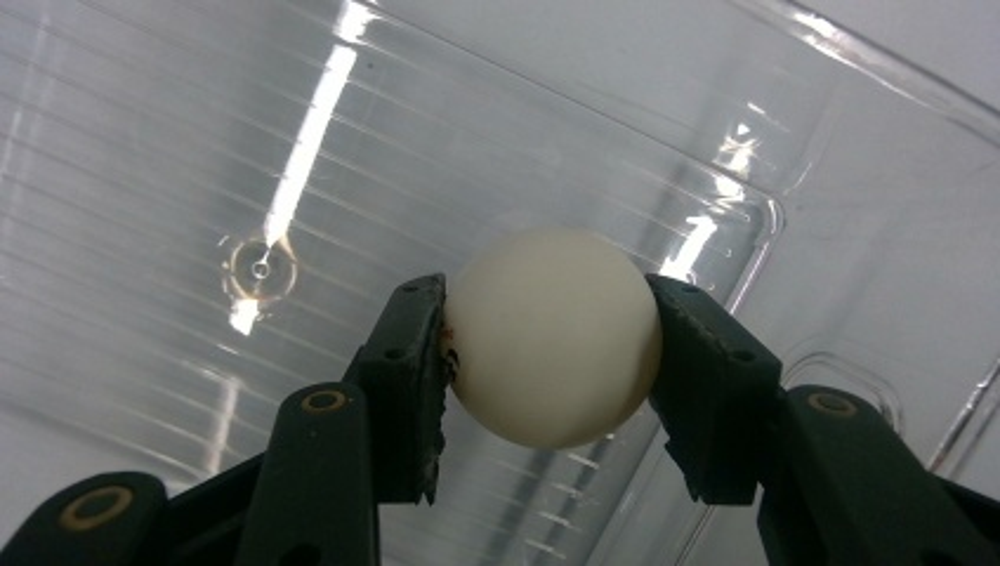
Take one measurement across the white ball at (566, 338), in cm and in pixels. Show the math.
Actual size ≈ 3.3 cm
Edges: (446, 338), (661, 338)
Size in the image = 661 − 446 = 215 px
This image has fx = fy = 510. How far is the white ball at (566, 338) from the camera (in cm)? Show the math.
Distance = focal length × actual size ÷ size in the image = 510 × 3.3 ÷ 215 = 7.8 cm
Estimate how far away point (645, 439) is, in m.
0.158
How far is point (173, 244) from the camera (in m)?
0.147
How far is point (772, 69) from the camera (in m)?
0.140
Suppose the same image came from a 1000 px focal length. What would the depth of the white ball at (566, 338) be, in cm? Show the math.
Distance = focal length × actual size ÷ size in the image = 1000 × 3.3 ÷ 215 = 15.3 cm
